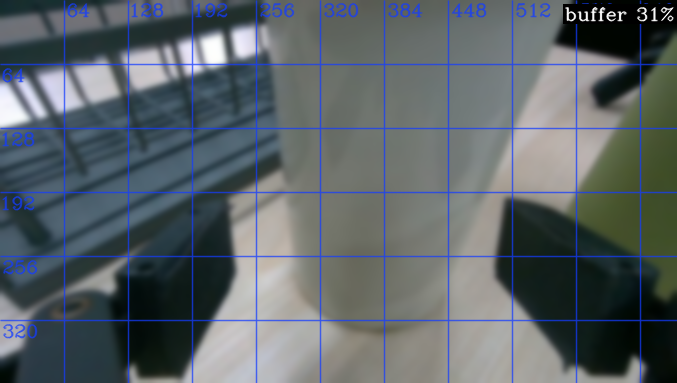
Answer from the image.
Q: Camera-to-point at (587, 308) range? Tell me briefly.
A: Roughly 6.6 cm from the viewpoint.
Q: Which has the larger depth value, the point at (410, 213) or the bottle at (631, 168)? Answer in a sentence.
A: The more distant is the bottle at (631, 168).
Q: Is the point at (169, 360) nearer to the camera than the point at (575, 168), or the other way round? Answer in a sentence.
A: Pretty sure it's the point at (169, 360).
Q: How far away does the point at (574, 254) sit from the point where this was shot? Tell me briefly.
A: 6.9 cm, roughly.
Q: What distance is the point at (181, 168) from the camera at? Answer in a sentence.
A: The point at (181, 168) sits about 20.3 cm away.
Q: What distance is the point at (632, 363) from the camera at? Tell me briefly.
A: Around 12.7 cm.
